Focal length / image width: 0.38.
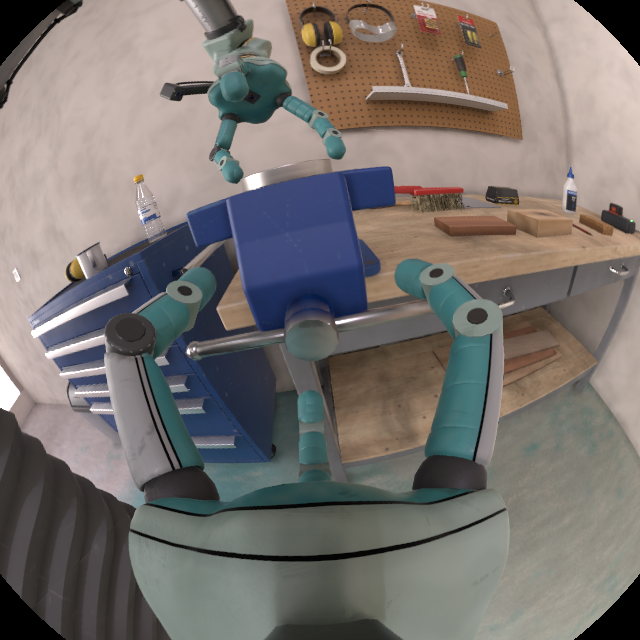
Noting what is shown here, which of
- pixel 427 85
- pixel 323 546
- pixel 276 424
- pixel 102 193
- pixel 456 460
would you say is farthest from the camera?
pixel 276 424

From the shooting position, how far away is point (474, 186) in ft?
2.486

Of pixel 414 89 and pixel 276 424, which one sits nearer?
pixel 414 89

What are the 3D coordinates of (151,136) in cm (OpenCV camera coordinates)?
(-61.8, -67.3, 57.2)

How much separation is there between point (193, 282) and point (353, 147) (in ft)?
2.745

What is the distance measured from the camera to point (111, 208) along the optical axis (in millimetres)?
689

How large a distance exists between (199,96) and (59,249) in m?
1.035

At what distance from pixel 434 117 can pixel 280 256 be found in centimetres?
92.3

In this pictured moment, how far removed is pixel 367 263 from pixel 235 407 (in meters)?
0.605

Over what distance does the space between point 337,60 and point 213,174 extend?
1.936 feet

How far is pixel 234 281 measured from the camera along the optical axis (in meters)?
0.360

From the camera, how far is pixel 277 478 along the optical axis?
889mm

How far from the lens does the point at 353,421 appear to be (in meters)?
0.812

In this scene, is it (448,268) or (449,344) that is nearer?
(448,268)

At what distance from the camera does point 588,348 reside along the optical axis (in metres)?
0.787

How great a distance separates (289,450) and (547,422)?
4.113 ft

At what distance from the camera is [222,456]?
0.812 m

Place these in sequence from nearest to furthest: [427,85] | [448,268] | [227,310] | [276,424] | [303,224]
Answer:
[448,268] → [303,224] → [227,310] → [427,85] → [276,424]

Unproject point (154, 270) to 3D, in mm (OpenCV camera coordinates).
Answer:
(-339, -101, 418)

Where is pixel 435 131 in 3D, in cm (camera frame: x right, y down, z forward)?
(42.2, -68.9, 64.4)

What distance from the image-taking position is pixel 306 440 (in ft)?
0.457

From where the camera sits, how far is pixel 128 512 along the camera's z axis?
190mm

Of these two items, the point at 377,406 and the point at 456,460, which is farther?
the point at 377,406
